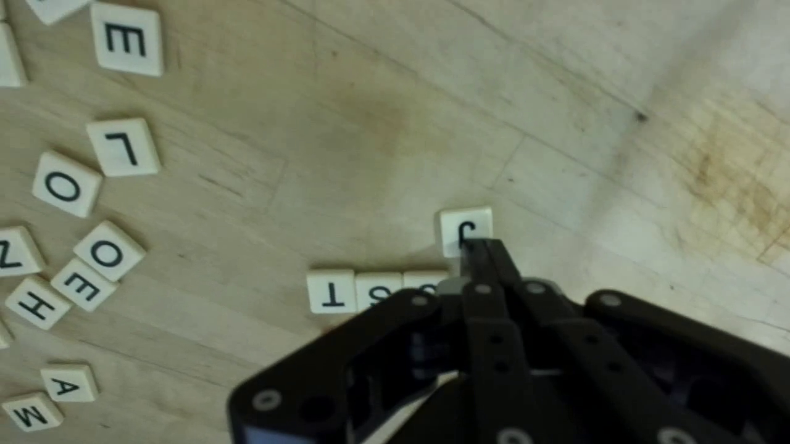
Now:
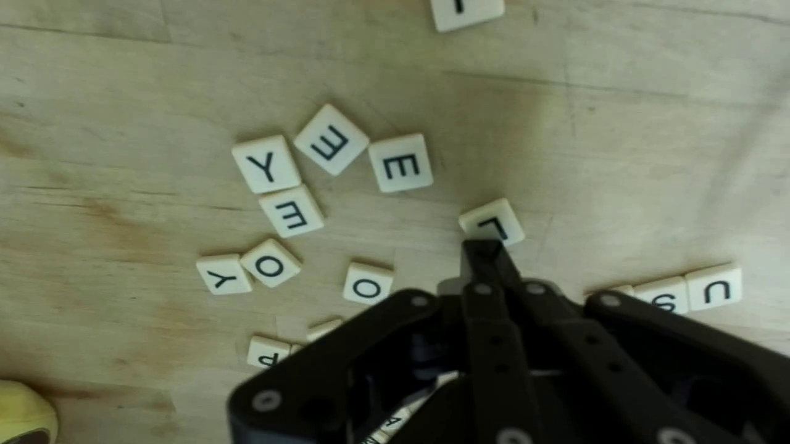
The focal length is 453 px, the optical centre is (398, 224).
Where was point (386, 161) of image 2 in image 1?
[109, 27]
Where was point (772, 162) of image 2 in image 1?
[483, 169]
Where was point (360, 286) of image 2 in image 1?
[52, 183]
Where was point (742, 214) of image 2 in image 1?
[457, 218]
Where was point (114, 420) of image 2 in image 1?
out of view
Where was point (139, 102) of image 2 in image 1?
out of view
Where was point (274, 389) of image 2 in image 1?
on the gripper
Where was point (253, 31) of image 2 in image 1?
out of view
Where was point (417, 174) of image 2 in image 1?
[143, 56]
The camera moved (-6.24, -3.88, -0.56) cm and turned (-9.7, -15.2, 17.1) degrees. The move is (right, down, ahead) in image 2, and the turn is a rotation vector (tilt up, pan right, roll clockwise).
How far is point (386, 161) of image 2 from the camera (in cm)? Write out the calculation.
Match in image 1: (109, 27)
Lens distortion: small
Corrected for the turn = (109, 27) rotated by (9.7, 15.2, -17.1) degrees = (191, 38)
Parallax in x = 191 − 386 = -195 px
Pixels from centre = 191 − 398 = -207 px
Depth = (focal length × move right − pixels from centre × move ahead) ÷ parallax = (453 × (-6.24) − (-207) × (-0.56)) ÷ (-195) = (-2826.72 − 115.92) ÷ (-195) = -2942.64 ÷ (-195) = 15.1 cm
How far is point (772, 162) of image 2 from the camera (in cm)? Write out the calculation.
Match in image 1: (483, 169)
Lens distortion: small
Corrected for the turn = (483, 169) rotated by (9.7, 15.2, -17.1) degrees = (586, 35)
Parallax in x = 586 − 772 = -186 px
Pixels from centre = 586 − 398 = 188 px
Depth = (focal length × move right − pixels from centre × move ahead) ÷ parallax = (453 × (-6.24) − 188 × (-0.56)) ÷ (-186) = (-2826.72 − (-105.28)) ÷ (-186) = -2721.44 ÷ (-186) = 14.6 cm
